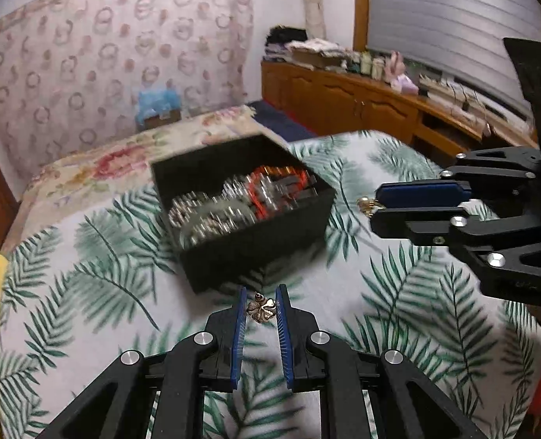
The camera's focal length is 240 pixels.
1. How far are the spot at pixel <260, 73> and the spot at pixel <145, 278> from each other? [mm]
That's roughly 2303 millimetres.
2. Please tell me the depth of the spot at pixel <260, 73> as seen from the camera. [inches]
Roughly 77.9 inches.
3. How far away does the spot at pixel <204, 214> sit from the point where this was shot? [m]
It's 0.216 metres away.
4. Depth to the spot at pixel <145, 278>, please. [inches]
Somewhere near 7.2 inches.
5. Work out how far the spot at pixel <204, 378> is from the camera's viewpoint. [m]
0.062 metres from the camera.
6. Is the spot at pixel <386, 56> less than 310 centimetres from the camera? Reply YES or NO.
YES
